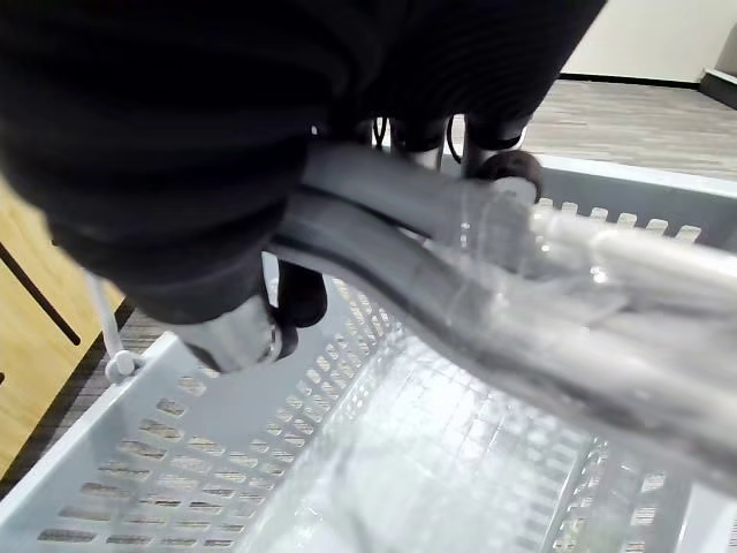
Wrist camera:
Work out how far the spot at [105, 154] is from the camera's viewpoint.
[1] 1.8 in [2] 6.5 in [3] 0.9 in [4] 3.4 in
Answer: [1] 1.8 in
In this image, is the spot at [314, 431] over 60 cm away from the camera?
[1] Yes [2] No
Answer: [2] No
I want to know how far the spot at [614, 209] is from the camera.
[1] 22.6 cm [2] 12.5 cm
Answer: [1] 22.6 cm
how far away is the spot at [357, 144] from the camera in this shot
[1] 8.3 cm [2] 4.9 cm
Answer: [1] 8.3 cm
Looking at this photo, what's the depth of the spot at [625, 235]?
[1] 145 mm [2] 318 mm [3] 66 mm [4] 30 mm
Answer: [3] 66 mm
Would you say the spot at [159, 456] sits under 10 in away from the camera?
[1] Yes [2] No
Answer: [1] Yes
